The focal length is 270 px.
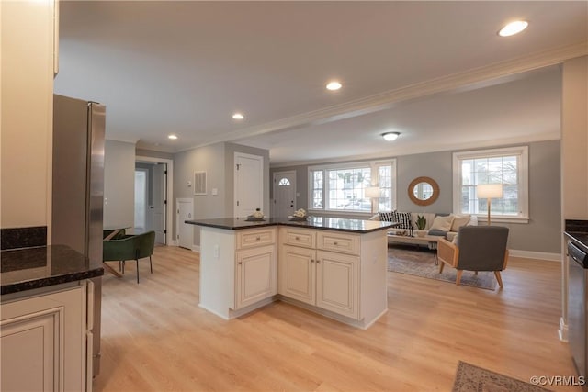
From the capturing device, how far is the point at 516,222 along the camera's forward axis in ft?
17.7

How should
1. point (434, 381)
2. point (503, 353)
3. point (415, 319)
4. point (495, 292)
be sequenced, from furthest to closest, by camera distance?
point (495, 292), point (415, 319), point (503, 353), point (434, 381)

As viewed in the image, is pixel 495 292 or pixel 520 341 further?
pixel 495 292

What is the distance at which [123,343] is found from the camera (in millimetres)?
2158

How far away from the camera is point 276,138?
5.31 metres

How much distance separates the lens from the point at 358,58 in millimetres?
2311

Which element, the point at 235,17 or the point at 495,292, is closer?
the point at 235,17

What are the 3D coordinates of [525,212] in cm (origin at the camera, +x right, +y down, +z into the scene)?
(458, 33, 531)

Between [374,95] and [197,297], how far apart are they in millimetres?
3142

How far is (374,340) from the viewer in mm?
2227

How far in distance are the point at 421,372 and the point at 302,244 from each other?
140 centimetres

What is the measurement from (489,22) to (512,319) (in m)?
2.63

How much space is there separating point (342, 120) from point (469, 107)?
5.64 feet

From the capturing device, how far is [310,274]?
2.70 m

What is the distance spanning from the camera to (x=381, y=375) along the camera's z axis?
1791 mm

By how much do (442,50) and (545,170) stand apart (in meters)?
4.69

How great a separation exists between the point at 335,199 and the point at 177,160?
15.1ft

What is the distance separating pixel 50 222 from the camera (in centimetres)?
131

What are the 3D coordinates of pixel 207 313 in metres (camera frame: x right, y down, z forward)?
(-0.89, 1.20, 2.74)

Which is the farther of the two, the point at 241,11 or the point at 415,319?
the point at 415,319

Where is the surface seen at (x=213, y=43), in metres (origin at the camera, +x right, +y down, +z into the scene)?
(-0.63, -1.19, 2.10)

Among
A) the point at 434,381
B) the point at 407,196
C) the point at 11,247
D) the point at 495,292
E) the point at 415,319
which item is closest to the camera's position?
the point at 11,247

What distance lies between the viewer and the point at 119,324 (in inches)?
98.0
